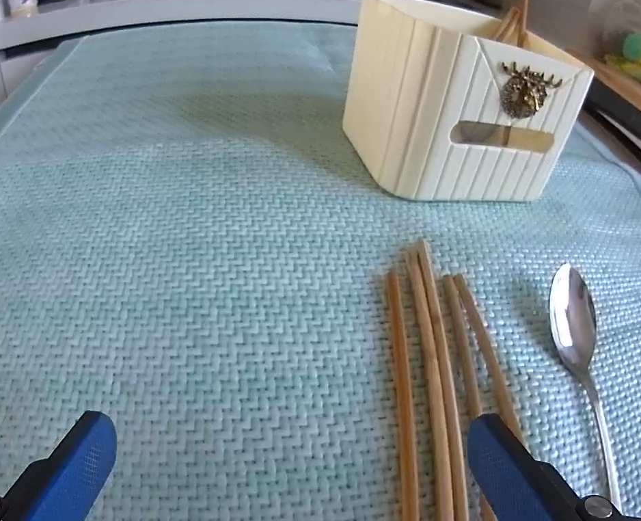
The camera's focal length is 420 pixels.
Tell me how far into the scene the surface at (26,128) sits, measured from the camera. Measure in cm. From the lens, the surface at (26,128) is about 31.9 cm away.
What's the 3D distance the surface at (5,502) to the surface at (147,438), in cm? In the real scene, the surface at (5,502) and the surface at (147,438) are separated by 9.7 cm, point to point.
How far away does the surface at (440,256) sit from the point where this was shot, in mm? The surface at (440,256) is at a depth of 249 mm.
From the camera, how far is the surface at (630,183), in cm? The depth of the surface at (630,183) is 40.2 cm.
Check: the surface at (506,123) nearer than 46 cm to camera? yes
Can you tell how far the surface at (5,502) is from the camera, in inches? From where the picture was taken, the surface at (5,502) is about 2.2 in away.
